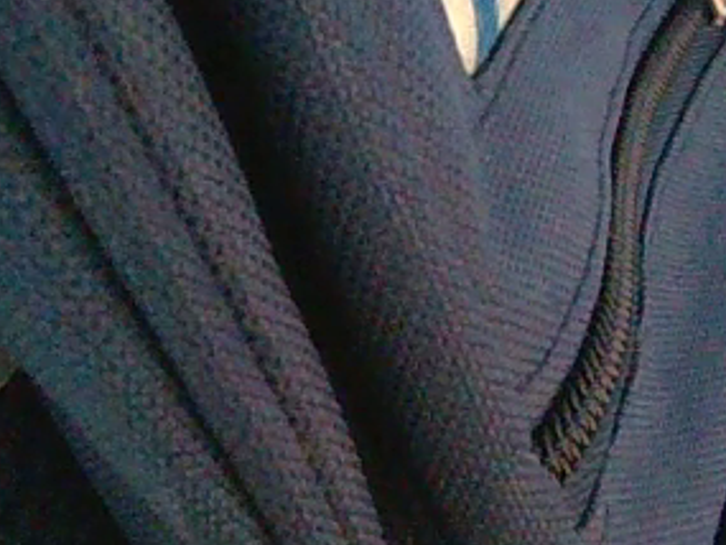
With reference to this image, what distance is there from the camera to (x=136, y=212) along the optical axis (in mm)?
71

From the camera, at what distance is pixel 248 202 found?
7.9cm

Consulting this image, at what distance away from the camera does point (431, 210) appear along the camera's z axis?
0.287ft

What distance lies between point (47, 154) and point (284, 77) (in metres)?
0.020

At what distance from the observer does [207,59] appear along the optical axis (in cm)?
8.0

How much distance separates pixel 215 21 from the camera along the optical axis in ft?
0.258

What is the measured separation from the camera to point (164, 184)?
0.235ft

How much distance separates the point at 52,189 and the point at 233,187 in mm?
13

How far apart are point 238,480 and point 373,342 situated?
1.8 cm

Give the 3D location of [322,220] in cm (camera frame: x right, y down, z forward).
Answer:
(-0.3, -0.4, 8.5)

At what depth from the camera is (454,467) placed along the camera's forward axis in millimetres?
93

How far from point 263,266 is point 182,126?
0.49 inches

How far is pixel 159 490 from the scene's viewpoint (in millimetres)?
75

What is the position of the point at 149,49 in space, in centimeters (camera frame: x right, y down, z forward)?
(-1.5, -1.5, 7.1)

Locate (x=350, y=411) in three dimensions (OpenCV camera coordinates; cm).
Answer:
(-0.1, 1.3, 9.1)

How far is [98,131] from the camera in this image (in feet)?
0.227

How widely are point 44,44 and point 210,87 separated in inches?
0.64
